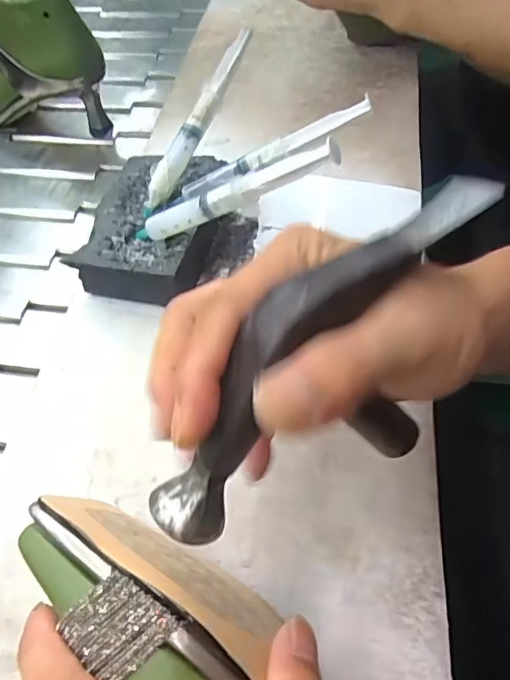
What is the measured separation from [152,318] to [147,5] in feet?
2.294

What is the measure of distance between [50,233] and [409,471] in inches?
15.77

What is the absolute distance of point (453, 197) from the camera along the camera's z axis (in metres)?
0.197

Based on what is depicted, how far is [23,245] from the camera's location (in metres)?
0.499

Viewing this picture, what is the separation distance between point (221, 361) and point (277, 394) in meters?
0.034

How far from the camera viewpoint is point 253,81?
533 mm

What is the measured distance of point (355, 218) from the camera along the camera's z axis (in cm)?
46.7

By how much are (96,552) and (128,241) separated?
230mm

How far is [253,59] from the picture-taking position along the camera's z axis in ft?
1.831

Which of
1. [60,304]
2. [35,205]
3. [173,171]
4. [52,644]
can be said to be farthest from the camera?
[35,205]

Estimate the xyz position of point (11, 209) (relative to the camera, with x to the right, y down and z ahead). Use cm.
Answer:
(-24.9, -13.4, 53.1)

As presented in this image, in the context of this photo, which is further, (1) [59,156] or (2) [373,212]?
(1) [59,156]

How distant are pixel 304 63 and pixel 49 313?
14.77 inches

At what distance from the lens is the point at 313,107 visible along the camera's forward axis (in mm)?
490

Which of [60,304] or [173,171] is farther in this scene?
[60,304]

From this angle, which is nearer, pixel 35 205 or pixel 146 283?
pixel 146 283

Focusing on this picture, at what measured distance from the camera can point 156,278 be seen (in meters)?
0.341

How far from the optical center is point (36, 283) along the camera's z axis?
458 millimetres

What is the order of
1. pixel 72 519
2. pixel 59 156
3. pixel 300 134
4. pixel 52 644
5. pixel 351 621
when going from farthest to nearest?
1. pixel 59 156
2. pixel 300 134
3. pixel 351 621
4. pixel 72 519
5. pixel 52 644

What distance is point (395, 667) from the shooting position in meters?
0.236

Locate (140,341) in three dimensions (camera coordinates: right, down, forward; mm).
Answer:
(-77, 1, 348)

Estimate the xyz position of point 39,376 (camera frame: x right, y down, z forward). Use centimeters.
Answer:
(-16.6, 2.8, 39.9)

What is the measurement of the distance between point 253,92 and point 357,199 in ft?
0.559
